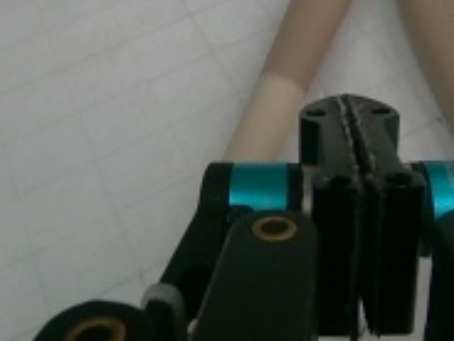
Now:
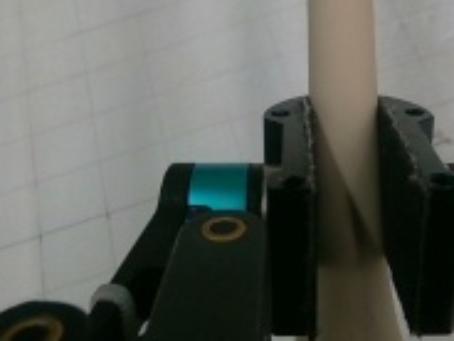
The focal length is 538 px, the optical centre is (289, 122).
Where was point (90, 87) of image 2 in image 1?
out of view
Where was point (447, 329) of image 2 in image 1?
on the gripper
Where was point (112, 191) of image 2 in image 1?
out of view
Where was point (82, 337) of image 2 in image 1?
on the gripper
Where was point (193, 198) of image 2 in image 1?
on the gripper
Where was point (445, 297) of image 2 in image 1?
on the gripper
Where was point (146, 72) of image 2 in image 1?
out of view
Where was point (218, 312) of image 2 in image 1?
on the gripper
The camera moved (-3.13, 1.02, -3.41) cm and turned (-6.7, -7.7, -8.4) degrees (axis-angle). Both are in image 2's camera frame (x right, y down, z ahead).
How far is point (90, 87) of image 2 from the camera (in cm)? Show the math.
In image 1: out of view, so can't triangulate
Depth by eye ≈ 20.1 cm
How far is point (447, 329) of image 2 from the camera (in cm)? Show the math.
In image 1: it moves with the camera, so can't triangulate
Depth by eye ≈ 8.0 cm
